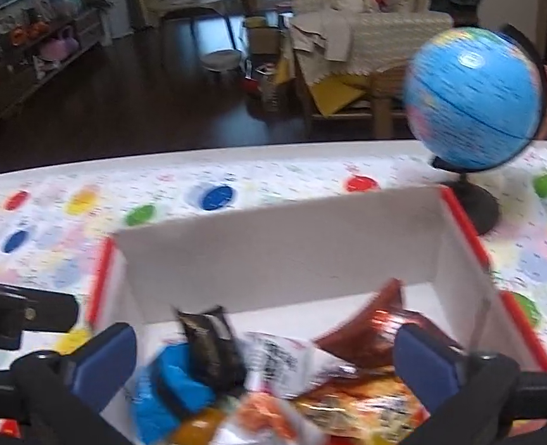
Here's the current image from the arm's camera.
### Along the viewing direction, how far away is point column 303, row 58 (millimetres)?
The z-distance from the camera to point column 303, row 58 is 1926 millimetres.

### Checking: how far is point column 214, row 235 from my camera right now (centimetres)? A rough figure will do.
Relative to the camera, point column 214, row 235 sits at a depth of 38 centimetres.

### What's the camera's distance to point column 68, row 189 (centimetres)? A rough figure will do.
From the viewpoint of this photo, point column 68, row 189 is 64 centimetres away.

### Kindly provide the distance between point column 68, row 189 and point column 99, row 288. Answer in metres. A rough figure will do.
As the crow flies, point column 68, row 189 to point column 99, row 288 is 0.38 metres.

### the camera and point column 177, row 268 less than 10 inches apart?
no

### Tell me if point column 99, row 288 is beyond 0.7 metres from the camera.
no

